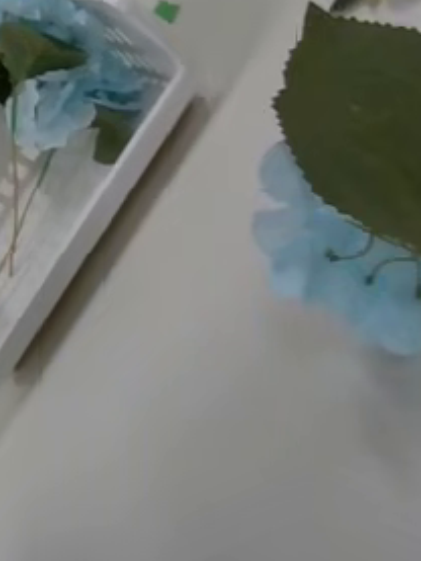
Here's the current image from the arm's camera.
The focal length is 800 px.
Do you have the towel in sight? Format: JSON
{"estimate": false}
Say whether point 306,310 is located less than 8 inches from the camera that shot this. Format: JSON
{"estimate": false}
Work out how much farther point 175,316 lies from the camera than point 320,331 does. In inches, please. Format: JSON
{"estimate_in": 4.3}
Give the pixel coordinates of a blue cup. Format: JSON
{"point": null}
